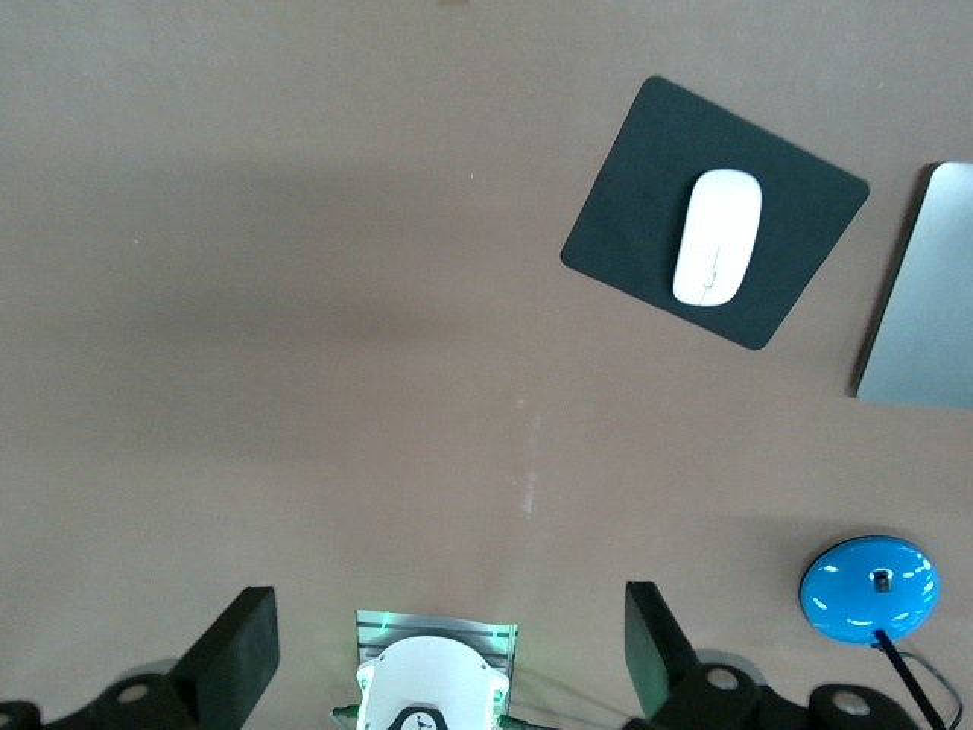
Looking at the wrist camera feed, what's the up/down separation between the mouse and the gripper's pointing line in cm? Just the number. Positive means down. -15.1
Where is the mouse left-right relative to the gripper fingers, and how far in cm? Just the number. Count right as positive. +19.7
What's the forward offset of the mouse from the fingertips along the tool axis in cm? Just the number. 32.9
